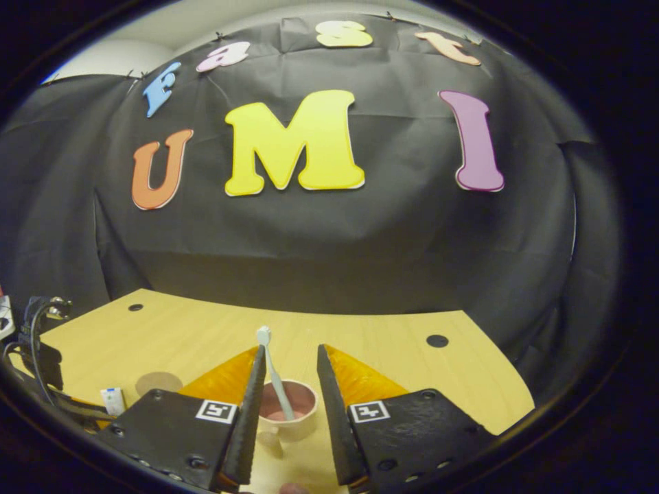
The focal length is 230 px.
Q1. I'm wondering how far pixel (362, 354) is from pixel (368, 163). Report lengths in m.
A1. 0.460 m

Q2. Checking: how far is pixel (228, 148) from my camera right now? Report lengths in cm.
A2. 51.2 cm

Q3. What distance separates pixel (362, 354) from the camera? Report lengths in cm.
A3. 37.9 cm

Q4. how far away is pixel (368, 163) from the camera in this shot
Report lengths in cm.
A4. 47.1 cm

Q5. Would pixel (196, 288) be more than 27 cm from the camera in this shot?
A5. yes

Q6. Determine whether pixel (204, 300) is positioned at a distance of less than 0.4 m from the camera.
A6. no

